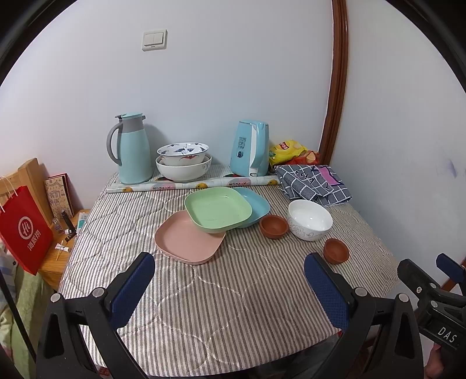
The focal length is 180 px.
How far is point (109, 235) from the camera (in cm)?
37.2
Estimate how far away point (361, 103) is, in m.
0.528
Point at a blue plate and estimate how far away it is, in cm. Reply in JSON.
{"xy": [261, 207], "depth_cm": 49.5}
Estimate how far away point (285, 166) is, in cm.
61.0
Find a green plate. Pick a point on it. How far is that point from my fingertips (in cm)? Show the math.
Where the fingertips would meet: at (229, 249), depth ≈ 13.1 cm
Green plate: at (217, 209), depth ≈ 43.9 cm
Ahead = object depth - fingertip depth = 43.9 - 13.1 = 30.8 cm
Right of the fingertips ≈ -3.0 cm
Down from the fingertips ≈ -1.8 cm
Straight-line distance = √(ahead² + right² + down²) = √(30.8² + (-3.0)² + (-1.8)²) = 31.0 cm
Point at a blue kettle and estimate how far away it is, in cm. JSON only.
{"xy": [133, 150], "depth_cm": 50.7}
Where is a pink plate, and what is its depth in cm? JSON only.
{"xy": [180, 240], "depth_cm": 38.8}
